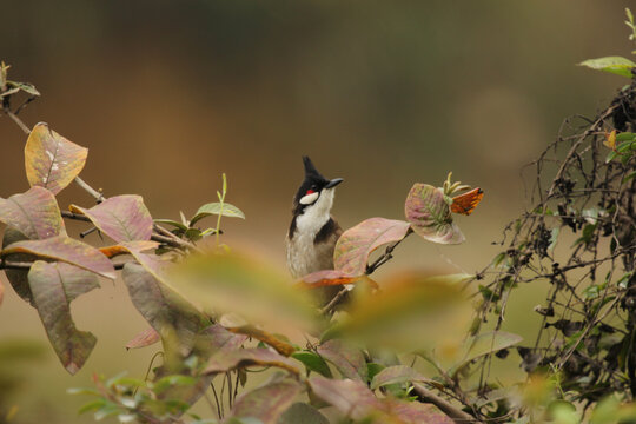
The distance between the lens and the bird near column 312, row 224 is 88.9 cm.
